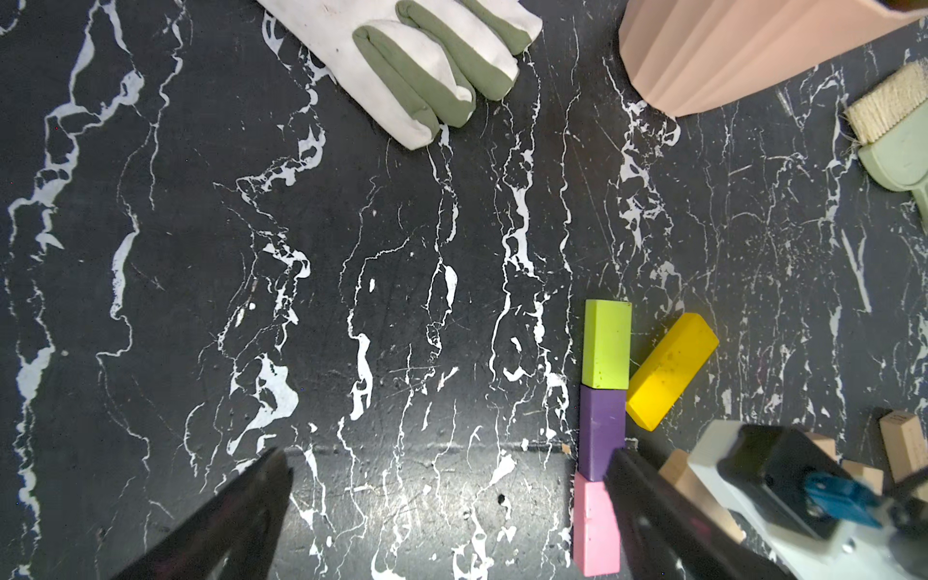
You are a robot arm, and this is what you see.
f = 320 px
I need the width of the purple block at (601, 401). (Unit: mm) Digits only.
32

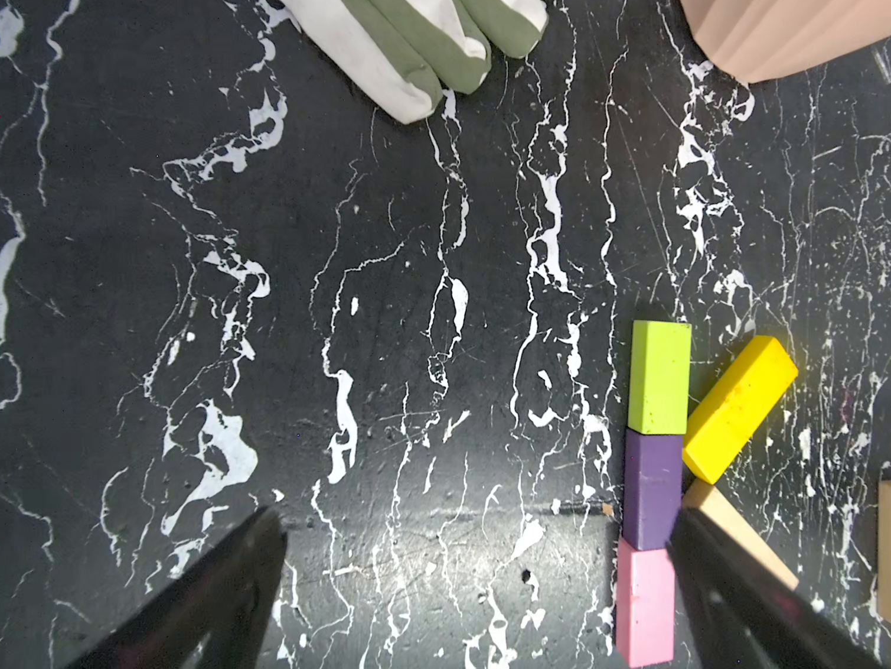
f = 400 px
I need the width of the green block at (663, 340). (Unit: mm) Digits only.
34

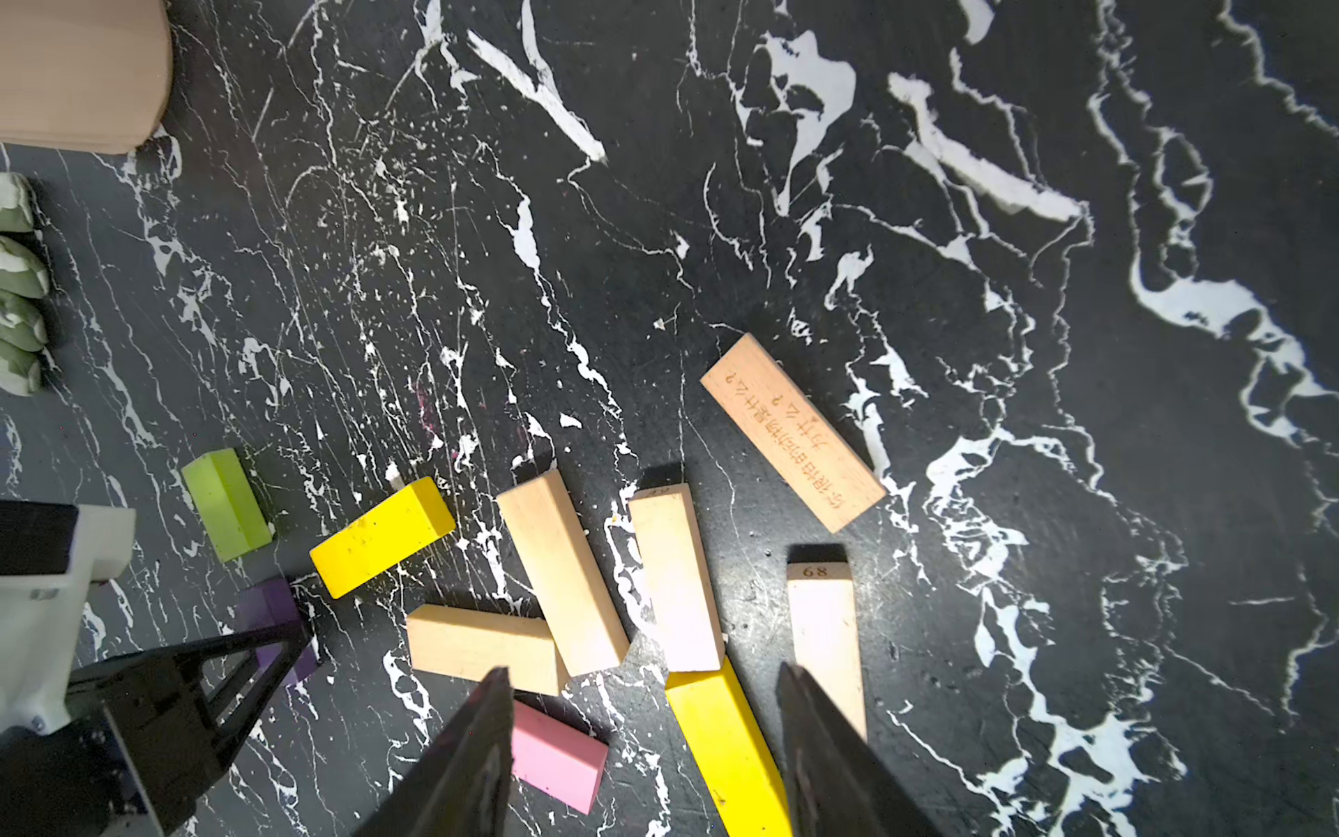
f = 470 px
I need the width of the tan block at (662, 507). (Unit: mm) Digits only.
27

